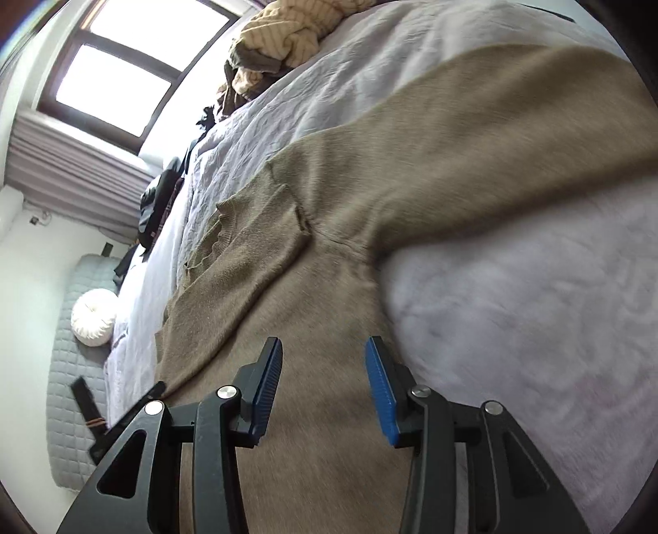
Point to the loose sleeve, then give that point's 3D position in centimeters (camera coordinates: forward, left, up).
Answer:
(494,136), at (9.2, -8.8, 7.4)

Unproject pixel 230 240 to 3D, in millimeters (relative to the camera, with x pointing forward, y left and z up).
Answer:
(300, 116, 49)

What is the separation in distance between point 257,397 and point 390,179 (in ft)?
0.46

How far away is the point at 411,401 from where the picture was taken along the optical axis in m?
0.07

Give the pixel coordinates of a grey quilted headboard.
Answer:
[68, 415]

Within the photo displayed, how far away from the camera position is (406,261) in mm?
130

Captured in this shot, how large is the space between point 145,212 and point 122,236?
5.151ft

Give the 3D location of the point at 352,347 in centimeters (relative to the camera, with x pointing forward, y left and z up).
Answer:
(13.0, -1.6, -3.6)

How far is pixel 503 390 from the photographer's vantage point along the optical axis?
72 millimetres

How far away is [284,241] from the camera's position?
20.7 centimetres

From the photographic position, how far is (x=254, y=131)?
0.32 meters

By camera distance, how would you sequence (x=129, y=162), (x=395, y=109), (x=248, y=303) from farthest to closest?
(x=129, y=162)
(x=248, y=303)
(x=395, y=109)

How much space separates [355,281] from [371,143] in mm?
109

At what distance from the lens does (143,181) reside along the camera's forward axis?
4.826 ft

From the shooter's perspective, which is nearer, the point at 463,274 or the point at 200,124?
the point at 463,274

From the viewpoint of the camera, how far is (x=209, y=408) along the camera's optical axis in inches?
2.60

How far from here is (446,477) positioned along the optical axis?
41 millimetres

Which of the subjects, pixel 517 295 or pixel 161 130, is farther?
pixel 161 130

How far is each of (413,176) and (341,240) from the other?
0.06 metres
